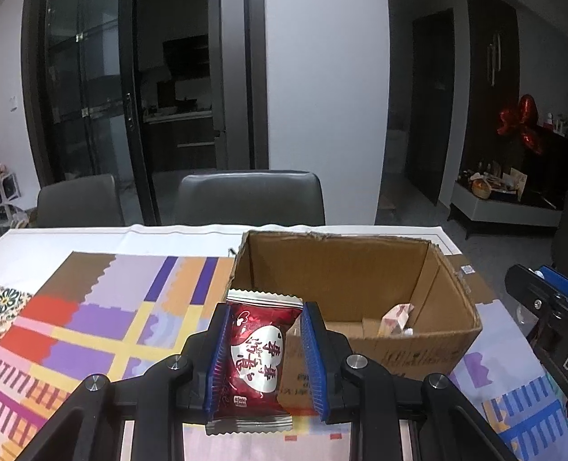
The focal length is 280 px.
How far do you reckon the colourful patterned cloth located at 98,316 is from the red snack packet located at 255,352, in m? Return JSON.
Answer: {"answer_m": 0.421}
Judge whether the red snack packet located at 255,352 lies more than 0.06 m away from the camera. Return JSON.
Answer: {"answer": true}
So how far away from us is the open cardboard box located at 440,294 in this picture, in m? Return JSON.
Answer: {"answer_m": 0.278}
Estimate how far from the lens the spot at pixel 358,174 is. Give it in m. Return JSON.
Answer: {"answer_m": 1.392}
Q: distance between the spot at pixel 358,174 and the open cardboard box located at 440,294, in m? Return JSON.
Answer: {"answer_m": 1.190}
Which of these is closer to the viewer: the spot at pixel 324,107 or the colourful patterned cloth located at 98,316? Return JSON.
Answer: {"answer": "colourful patterned cloth located at 98,316"}
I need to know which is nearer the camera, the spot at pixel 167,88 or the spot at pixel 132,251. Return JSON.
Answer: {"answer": "spot at pixel 132,251"}
